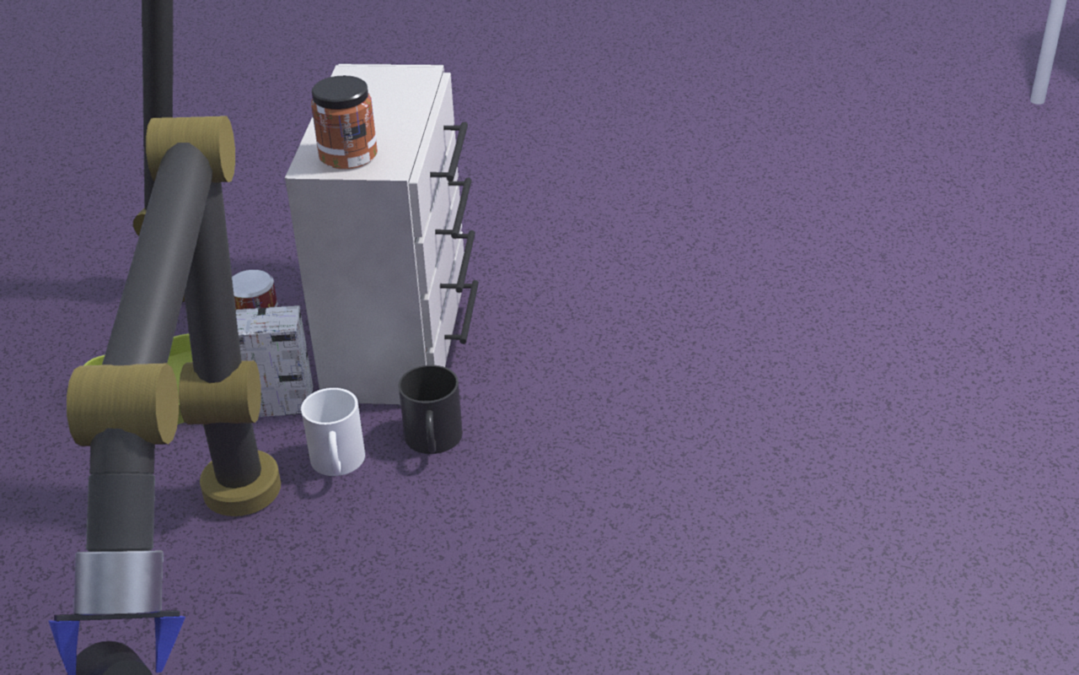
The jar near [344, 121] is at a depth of one hundred seventy-eight centimetres.
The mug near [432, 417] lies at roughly one hundred eighty-nine centimetres from the camera.
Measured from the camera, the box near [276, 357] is one hundred ninety-six centimetres away.
